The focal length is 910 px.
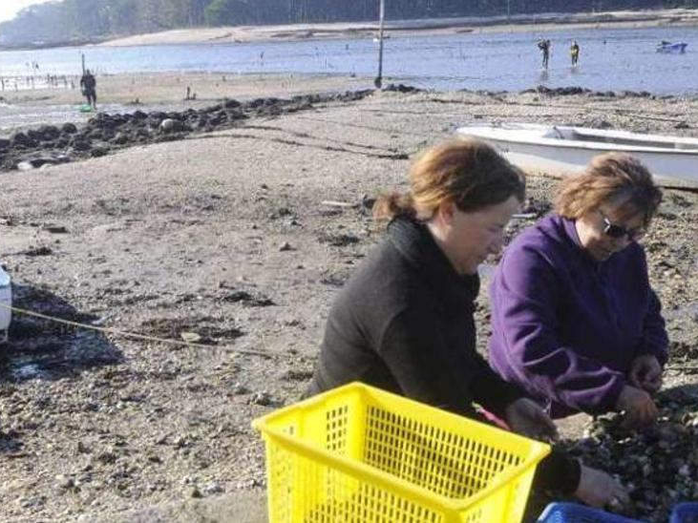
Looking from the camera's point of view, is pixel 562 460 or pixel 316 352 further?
pixel 316 352

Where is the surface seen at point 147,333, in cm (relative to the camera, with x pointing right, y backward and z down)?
(-182, -816, 65)

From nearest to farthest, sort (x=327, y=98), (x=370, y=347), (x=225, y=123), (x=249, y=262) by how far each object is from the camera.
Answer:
1. (x=370, y=347)
2. (x=249, y=262)
3. (x=225, y=123)
4. (x=327, y=98)

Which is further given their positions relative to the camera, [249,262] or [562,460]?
[249,262]

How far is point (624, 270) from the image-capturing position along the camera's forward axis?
14.5ft

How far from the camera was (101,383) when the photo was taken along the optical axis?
22.8 feet

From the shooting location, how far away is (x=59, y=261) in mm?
10831

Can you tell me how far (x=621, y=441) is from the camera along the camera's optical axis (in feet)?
13.8

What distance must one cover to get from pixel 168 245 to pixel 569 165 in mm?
6795

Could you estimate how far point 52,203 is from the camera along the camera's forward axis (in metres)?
14.5

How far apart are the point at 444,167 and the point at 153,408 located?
4.06m

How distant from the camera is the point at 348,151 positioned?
19380mm

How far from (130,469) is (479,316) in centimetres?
395

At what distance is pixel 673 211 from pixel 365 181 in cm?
511

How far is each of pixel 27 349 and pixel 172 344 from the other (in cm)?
124

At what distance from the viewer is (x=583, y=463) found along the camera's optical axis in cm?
398

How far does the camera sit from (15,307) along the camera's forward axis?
8.77m

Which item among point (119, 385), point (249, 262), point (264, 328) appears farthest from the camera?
point (249, 262)

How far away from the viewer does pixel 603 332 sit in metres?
4.21

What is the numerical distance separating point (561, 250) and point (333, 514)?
1.96 m

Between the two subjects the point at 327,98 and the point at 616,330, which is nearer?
the point at 616,330

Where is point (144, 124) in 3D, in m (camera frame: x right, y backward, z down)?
(-5.79, -25.65, -3.88)

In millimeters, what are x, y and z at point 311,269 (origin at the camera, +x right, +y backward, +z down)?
(-419, -10204, 91)
